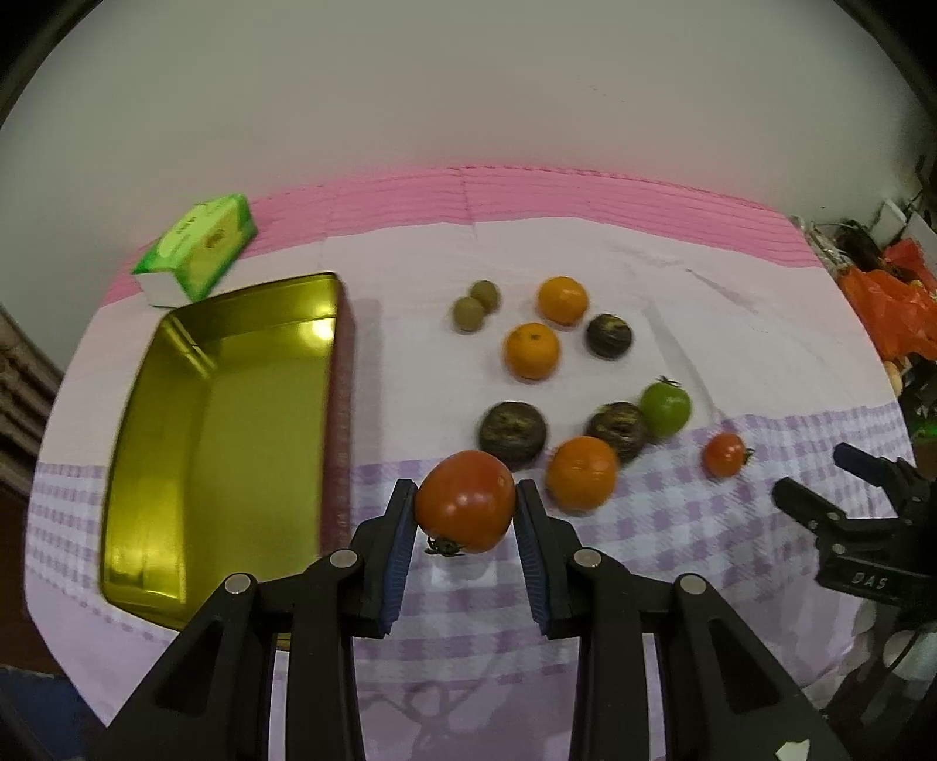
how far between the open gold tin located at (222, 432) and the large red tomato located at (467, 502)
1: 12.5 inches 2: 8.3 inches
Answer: 2
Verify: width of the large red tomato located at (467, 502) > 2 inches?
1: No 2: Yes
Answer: 1
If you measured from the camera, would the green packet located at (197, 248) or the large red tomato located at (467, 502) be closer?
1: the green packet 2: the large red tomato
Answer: 2
